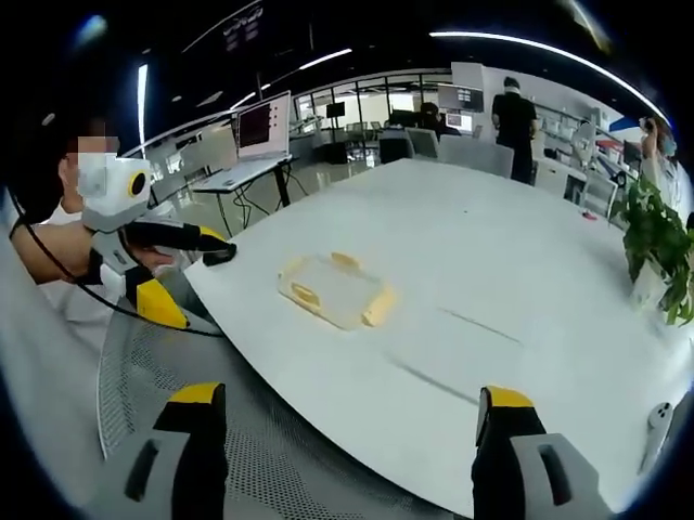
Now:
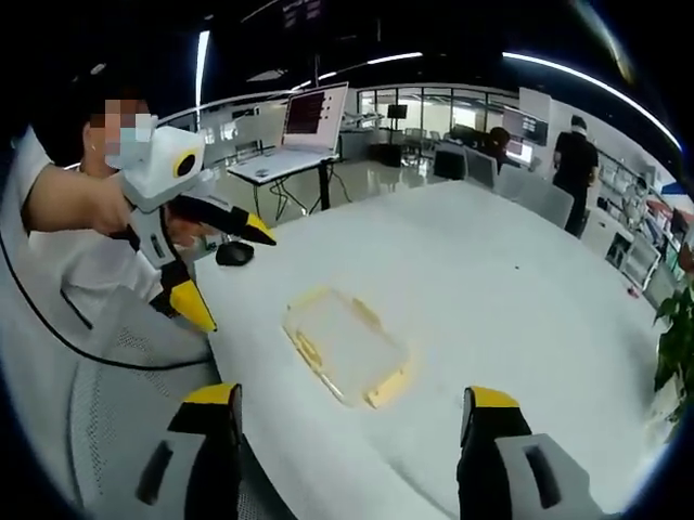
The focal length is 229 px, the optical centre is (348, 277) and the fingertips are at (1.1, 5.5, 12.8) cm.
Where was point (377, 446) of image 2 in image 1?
[382, 354]
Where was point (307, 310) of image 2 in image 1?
[297, 272]
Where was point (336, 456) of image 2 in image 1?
[351, 372]
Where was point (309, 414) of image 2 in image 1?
[318, 346]
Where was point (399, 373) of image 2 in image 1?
[385, 296]
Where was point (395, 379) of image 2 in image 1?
[383, 300]
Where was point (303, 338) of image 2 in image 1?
[299, 287]
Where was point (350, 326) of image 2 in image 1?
[335, 275]
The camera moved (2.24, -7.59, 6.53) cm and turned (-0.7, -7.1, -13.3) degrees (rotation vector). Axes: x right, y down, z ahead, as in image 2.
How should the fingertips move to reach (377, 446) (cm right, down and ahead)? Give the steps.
Same point in image 1: (382, 354)
Lens distortion: too large to triangulate
Depth by eye ≈ 19.1 cm
Right of the camera ≈ 3.1 cm
Down from the camera ≈ 17.9 cm
Offset = (right, down, depth) - fingertips = (3.1, 17.9, 19.1) - (1.1, 5.5, 12.8) = (2.0, 12.4, 6.3) cm
Between the fingers? no
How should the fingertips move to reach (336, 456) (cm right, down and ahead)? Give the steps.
Same point in image 1: (351, 372)
Lens distortion: too large to triangulate
Depth by eye ≈ 18.3 cm
Right of the camera ≈ -1.2 cm
Down from the camera ≈ 18.6 cm
Offset = (right, down, depth) - fingertips = (-1.2, 18.6, 18.3) - (1.1, 5.5, 12.8) = (-2.3, 13.1, 5.5) cm
Between the fingers? no
